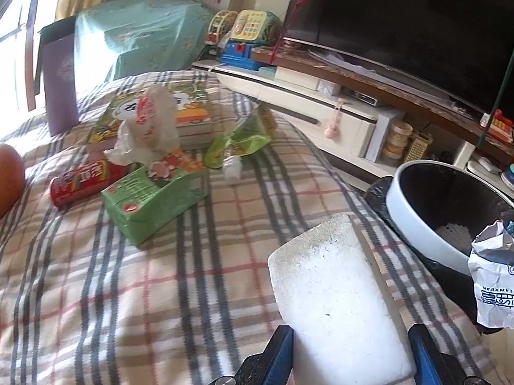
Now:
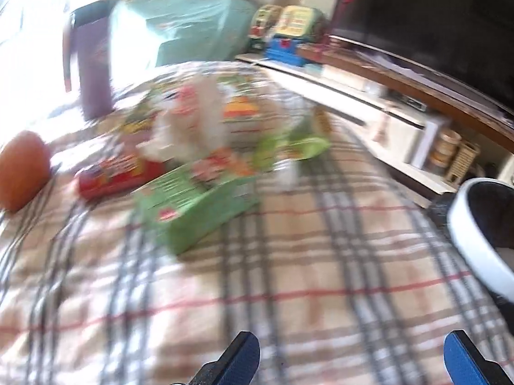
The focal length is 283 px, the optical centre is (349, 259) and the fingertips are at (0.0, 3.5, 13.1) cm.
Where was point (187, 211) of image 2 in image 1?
[146, 204]
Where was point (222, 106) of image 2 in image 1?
[176, 112]
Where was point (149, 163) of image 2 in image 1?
[113, 168]
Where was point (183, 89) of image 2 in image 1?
[142, 99]
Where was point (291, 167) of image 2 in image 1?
[238, 162]
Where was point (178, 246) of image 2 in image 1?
[140, 236]
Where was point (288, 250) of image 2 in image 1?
[235, 232]
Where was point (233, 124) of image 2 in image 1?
[187, 128]
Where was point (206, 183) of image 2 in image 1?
[163, 180]
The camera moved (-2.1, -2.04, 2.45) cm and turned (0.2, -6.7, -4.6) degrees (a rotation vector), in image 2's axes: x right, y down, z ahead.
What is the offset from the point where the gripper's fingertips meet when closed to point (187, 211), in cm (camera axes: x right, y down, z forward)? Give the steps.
In image 1: (146, 204)
Lens distortion: too large to triangulate
Depth by eye ≈ 15.6 cm
Right of the camera ≈ -10.2 cm
Down from the camera ≈ -3.0 cm
From the fingertips = (right, down, depth) - fingertips = (-10.2, -3.0, 15.6) - (0.0, 3.5, 13.1) = (-10.2, -6.5, 2.5) cm
Between the fingers? no
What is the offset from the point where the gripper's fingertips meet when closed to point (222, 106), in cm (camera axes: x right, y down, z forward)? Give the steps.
In image 1: (176, 112)
Lens distortion: too large to triangulate
Depth by eye ≈ 20.2 cm
Right of the camera ≈ -11.1 cm
Down from the camera ≈ -13.4 cm
From the fingertips = (right, down, depth) - fingertips = (-11.1, -13.4, 20.2) - (0.0, 3.5, 13.1) = (-11.1, -16.9, 7.1) cm
Between the fingers? no
